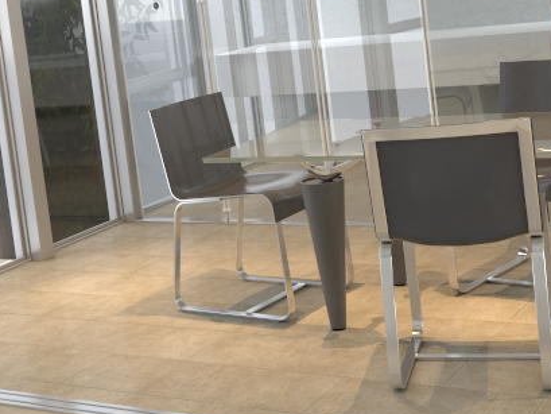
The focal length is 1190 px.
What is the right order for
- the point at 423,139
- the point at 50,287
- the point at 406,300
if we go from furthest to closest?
the point at 50,287 → the point at 406,300 → the point at 423,139

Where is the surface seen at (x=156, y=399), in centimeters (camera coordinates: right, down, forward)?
(-43, 70, 440)

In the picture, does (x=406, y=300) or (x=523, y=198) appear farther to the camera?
(x=406, y=300)

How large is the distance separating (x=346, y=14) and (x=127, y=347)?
94.2 inches

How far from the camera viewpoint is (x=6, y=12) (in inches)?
252

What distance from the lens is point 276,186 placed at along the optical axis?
17.6 feet

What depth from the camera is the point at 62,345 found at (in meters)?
5.13

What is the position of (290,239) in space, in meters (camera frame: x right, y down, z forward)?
(0.08, 0.17, 6.60)

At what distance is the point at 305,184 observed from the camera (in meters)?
4.83

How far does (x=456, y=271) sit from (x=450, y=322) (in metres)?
0.36

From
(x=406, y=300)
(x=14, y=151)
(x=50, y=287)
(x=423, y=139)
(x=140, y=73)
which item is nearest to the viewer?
(x=423, y=139)

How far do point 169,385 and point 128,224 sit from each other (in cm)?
295

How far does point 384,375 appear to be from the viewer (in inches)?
175

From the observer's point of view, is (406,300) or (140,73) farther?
(140,73)

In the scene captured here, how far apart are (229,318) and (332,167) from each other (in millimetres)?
890

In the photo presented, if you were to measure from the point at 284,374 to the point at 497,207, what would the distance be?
1.05 metres

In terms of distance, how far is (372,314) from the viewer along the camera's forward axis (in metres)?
5.15

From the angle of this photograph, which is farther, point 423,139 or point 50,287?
point 50,287

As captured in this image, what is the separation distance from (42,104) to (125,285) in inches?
55.9

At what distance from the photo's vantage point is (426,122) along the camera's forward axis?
17.3 ft

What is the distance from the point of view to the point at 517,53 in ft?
20.0

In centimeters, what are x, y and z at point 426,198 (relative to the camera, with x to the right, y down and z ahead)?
(50, -3, 408)

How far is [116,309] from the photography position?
18.4 feet
